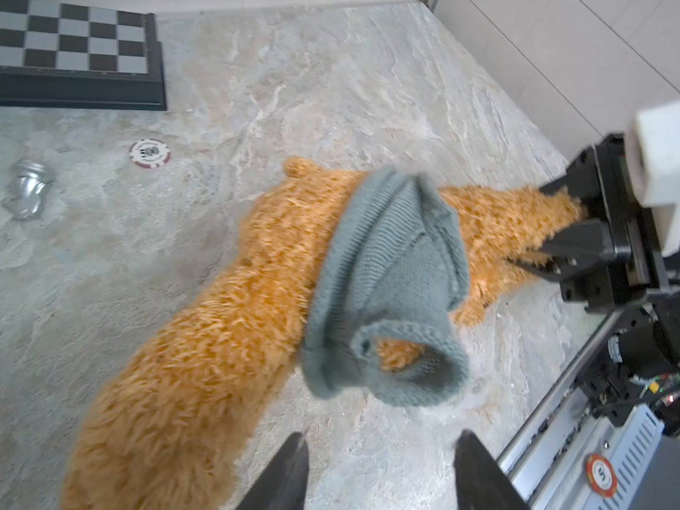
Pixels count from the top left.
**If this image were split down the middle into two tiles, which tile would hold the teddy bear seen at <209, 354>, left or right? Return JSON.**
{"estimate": "left"}

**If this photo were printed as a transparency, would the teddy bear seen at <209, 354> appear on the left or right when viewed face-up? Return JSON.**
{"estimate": "left"}

